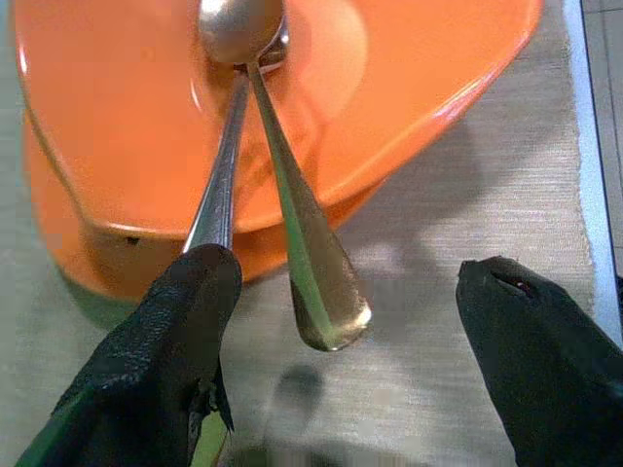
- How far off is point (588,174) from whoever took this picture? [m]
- 0.162 m
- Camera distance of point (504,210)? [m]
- 0.170 m
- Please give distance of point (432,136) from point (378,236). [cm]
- 7.4 cm
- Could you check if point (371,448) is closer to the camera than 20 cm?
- yes
